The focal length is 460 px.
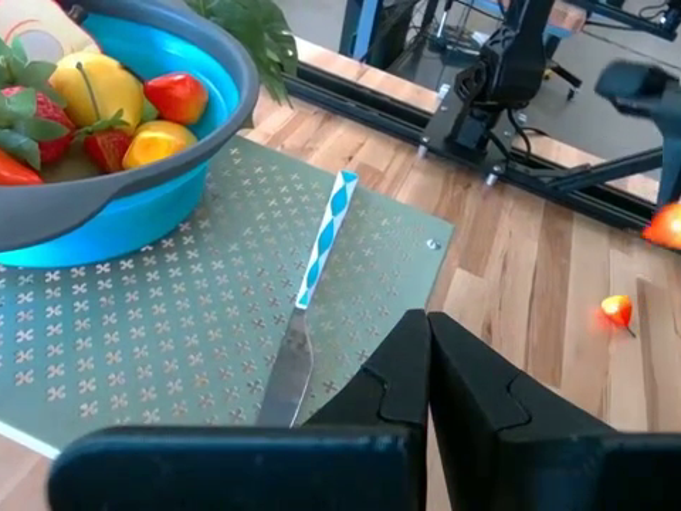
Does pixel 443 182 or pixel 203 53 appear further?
pixel 443 182

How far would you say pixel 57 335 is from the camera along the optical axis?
0.733 feet

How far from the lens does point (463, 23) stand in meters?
2.62

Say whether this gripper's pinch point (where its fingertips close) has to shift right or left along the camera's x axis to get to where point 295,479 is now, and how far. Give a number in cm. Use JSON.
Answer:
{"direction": "left", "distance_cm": 2.3}

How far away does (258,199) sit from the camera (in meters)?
0.31

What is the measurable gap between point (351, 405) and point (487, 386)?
0.069 feet

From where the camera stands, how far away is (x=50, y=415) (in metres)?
0.20

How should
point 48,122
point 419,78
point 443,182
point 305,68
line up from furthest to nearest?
point 419,78 → point 305,68 → point 443,182 → point 48,122

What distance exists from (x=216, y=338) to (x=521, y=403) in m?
0.19

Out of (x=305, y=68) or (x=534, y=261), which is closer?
(x=534, y=261)

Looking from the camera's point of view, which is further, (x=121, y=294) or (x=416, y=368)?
(x=121, y=294)

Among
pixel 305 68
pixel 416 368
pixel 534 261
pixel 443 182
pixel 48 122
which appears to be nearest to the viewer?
pixel 416 368

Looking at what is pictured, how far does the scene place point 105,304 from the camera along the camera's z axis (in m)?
0.24

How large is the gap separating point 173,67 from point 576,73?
3.53 metres

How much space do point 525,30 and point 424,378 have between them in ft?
1.85

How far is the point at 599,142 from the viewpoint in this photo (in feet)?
8.43

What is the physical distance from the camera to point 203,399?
0.696 feet

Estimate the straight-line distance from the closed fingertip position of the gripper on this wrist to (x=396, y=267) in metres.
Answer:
0.18

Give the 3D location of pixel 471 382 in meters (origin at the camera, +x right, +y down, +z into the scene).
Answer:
(0.020, 0.020, 0.069)

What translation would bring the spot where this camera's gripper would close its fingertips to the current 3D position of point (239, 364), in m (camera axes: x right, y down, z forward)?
(-0.068, 0.033, 0.119)

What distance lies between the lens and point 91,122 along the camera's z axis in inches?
9.39

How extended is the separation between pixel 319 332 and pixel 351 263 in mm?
55

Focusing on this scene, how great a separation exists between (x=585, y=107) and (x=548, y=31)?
1.76 metres

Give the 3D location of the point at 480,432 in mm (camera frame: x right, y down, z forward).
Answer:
(20, 25, 63)

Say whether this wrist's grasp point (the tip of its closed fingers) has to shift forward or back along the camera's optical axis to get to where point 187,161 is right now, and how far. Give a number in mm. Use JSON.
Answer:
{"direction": "forward", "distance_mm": 93}

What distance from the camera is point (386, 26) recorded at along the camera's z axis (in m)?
1.88

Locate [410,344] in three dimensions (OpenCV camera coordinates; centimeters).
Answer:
(1.3, 1.7, 8.5)
